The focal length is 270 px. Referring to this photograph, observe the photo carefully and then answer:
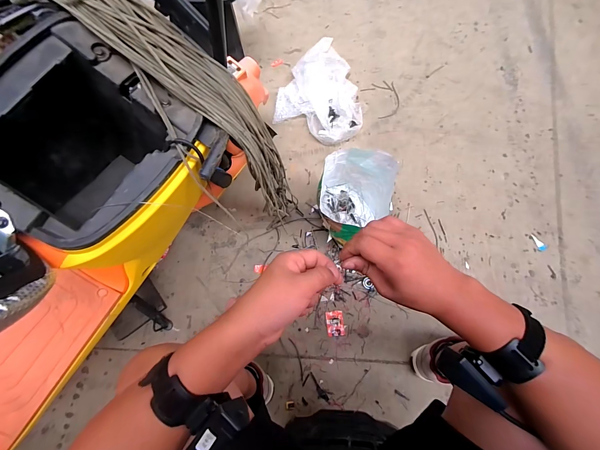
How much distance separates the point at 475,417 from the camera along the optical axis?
0.356 m

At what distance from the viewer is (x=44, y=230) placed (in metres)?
0.356

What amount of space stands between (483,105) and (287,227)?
3.001 feet

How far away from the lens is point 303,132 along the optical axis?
1.048 metres

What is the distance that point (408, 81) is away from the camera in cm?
111.8

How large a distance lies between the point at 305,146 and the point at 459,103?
640 mm

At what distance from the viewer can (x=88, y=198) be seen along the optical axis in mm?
607

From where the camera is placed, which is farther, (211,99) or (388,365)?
(388,365)

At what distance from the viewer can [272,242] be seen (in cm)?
91.7

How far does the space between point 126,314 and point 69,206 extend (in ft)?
1.185

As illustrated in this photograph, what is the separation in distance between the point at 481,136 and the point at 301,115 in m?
0.682

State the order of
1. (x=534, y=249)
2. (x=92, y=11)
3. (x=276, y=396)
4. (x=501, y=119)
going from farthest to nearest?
(x=501, y=119) → (x=534, y=249) → (x=276, y=396) → (x=92, y=11)

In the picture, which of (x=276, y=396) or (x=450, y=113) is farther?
(x=450, y=113)

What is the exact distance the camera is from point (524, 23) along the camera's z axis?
1209mm

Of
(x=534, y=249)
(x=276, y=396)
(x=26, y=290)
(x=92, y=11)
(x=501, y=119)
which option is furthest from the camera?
(x=501, y=119)

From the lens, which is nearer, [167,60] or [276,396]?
[167,60]

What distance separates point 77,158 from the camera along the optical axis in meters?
0.520

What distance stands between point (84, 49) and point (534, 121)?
1365mm

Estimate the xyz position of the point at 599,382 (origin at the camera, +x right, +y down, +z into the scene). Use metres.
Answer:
(0.276, 0.145, 0.253)

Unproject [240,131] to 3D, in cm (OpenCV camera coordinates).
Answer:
(-9.3, -14.6, 42.7)

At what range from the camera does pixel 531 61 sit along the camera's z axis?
1.124 meters

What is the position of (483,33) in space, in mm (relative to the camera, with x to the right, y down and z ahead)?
(814, -849, 1219)

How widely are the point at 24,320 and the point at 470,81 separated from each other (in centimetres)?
160.3
